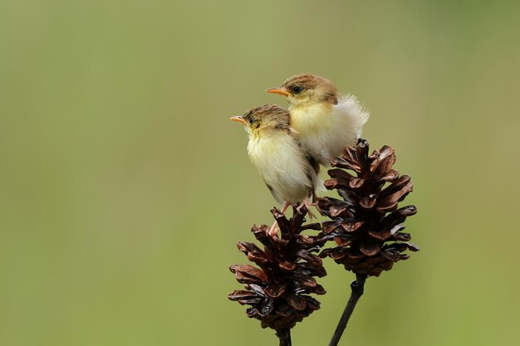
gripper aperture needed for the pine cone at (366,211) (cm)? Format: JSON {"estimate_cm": 4.4}
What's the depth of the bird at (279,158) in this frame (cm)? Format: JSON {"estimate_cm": 60.5}
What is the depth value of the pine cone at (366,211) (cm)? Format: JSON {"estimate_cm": 55.0}
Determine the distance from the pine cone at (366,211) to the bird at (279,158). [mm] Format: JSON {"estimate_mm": 72}
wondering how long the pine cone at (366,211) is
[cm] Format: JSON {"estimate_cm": 6.2}
